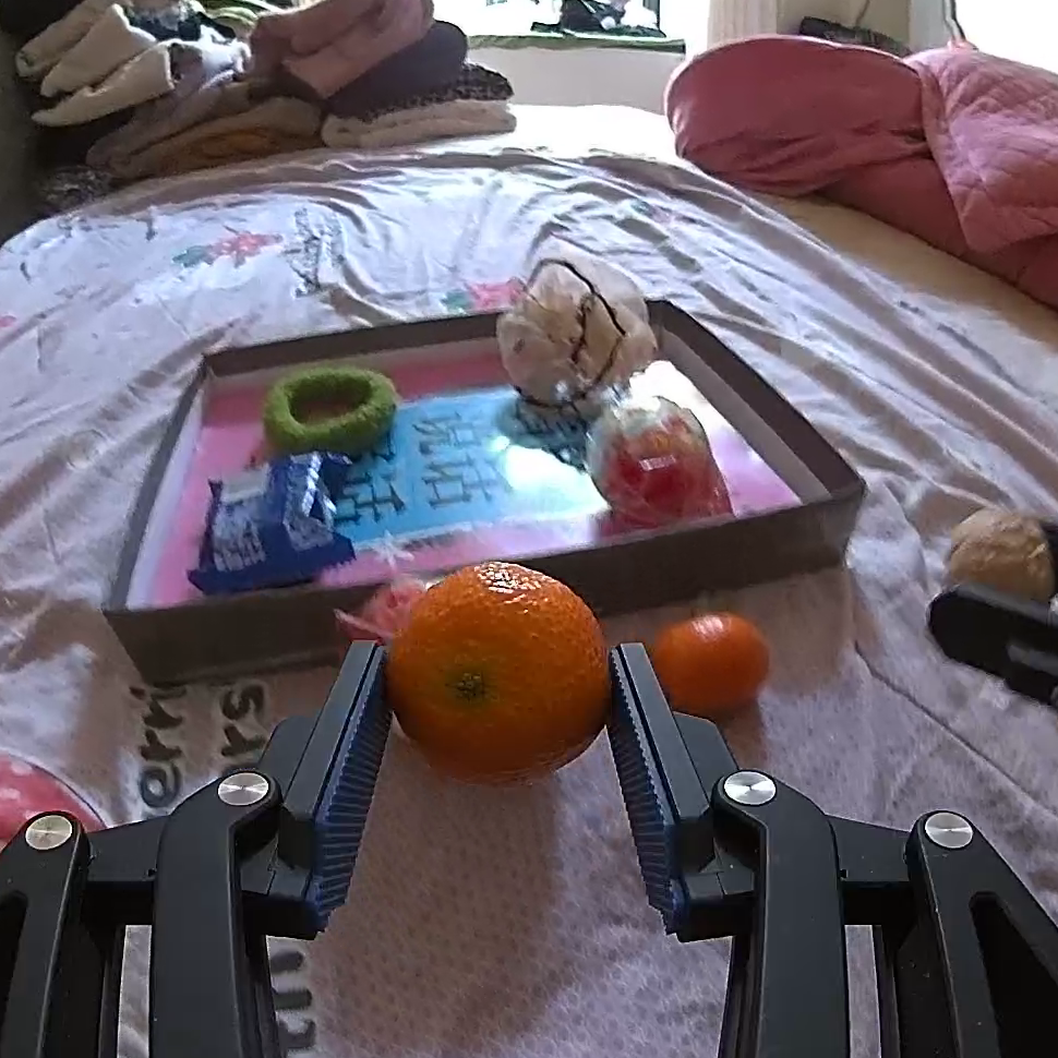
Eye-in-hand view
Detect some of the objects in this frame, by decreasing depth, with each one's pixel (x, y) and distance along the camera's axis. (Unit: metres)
1. green fuzzy ring: [347, 411]; 0.371 m
2. blue snack packet: [272, 525]; 0.251 m
3. red wrapped apple: [651, 459]; 0.251 m

